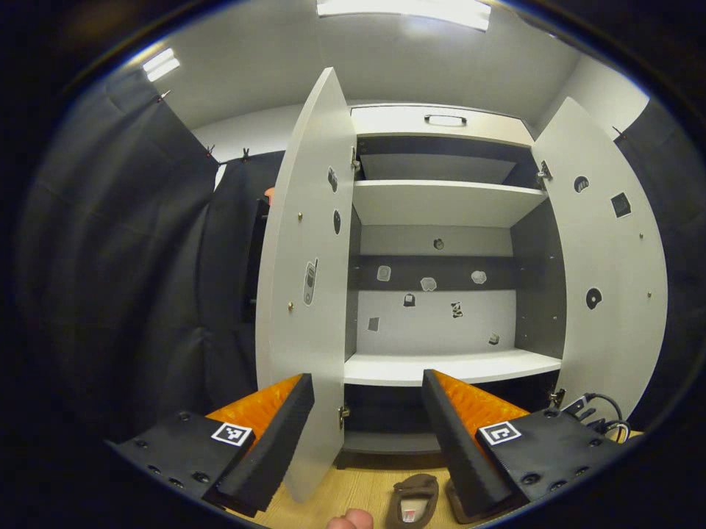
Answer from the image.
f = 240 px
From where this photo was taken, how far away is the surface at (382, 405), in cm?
66 cm
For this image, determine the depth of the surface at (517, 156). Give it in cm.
53 cm
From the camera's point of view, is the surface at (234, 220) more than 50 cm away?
yes
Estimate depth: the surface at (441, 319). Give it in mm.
715 mm
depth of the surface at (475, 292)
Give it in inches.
28 in
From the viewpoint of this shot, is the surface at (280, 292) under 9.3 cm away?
no
